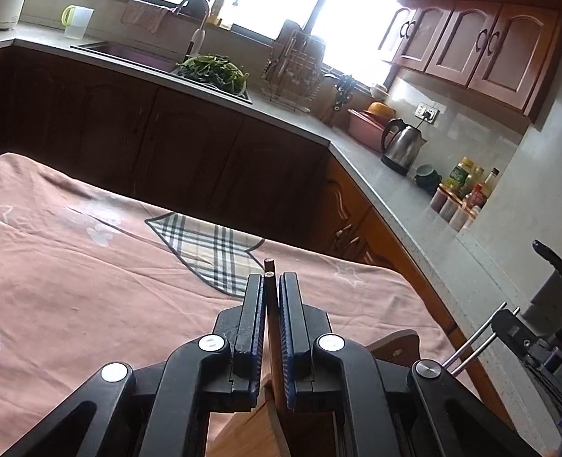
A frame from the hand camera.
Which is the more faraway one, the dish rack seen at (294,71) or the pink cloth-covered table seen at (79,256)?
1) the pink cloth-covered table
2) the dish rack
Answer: 2
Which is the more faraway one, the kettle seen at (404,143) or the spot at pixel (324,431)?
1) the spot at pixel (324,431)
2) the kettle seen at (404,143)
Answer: 2
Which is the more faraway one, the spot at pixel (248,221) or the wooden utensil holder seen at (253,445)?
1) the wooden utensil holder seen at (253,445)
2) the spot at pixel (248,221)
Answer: 2
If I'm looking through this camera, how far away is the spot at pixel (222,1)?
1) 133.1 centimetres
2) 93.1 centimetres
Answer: 1
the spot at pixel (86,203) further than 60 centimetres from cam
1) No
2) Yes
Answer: 1
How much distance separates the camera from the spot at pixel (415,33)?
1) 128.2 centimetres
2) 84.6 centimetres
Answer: 1
